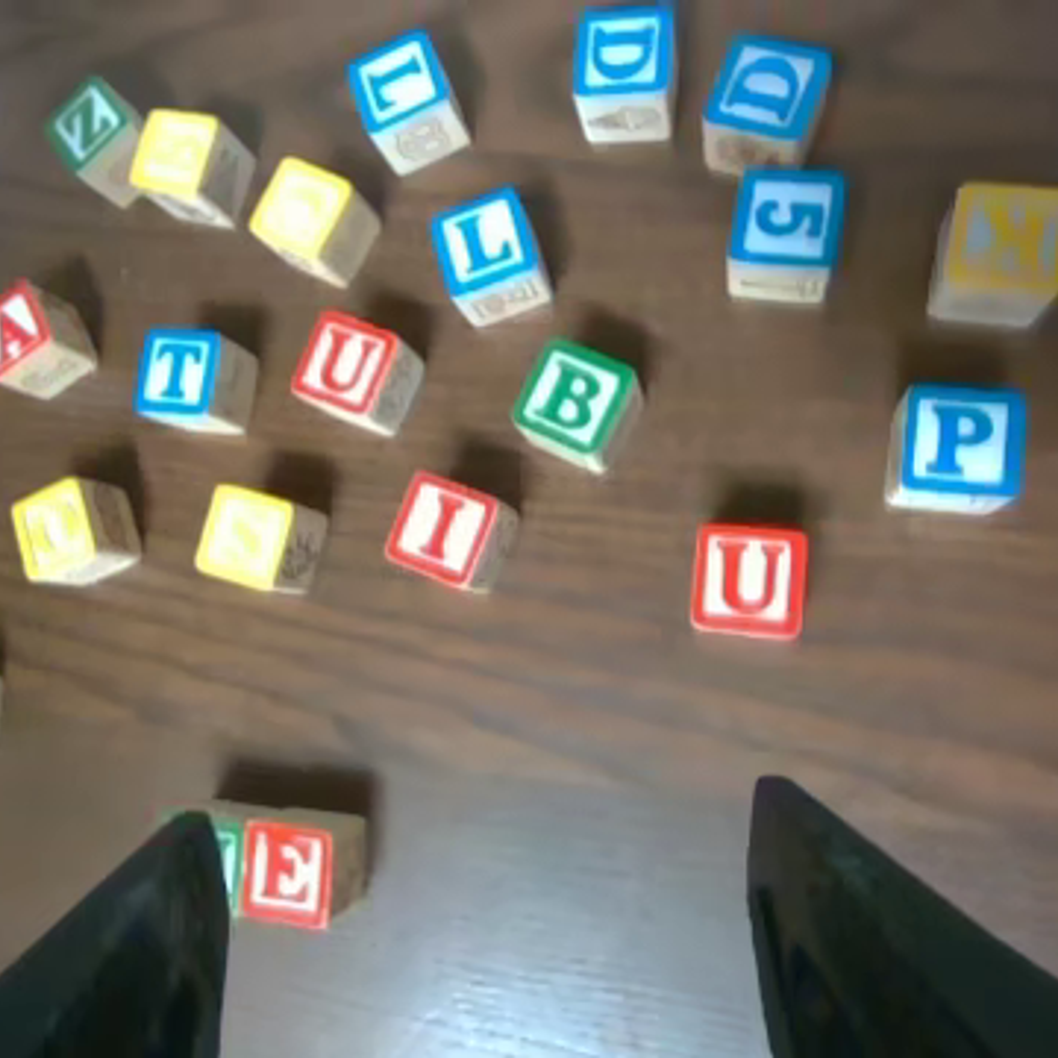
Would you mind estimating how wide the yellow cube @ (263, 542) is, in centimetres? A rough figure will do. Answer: About 4 centimetres.
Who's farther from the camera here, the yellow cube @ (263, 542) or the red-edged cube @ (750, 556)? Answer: The yellow cube.
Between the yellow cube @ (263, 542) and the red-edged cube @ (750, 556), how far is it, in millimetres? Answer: About 155 millimetres.
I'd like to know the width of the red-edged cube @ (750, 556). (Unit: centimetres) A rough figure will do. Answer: About 3 centimetres.
